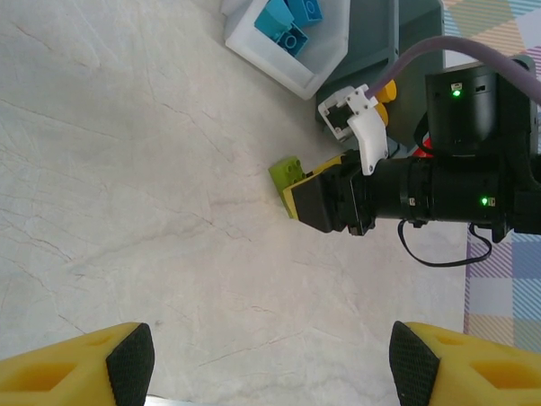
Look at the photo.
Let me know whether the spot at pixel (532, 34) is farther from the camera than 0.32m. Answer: yes
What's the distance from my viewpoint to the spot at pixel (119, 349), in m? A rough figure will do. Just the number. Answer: 0.07
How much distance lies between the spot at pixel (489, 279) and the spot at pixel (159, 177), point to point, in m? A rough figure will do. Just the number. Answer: 0.83
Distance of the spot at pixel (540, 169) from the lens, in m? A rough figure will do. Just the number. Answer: 0.25
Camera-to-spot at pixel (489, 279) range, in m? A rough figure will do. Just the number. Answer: 0.82
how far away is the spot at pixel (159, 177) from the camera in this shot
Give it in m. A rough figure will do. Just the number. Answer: 0.30
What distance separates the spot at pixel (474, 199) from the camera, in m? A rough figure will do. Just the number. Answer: 0.27
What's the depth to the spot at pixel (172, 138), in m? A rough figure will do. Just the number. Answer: 0.31
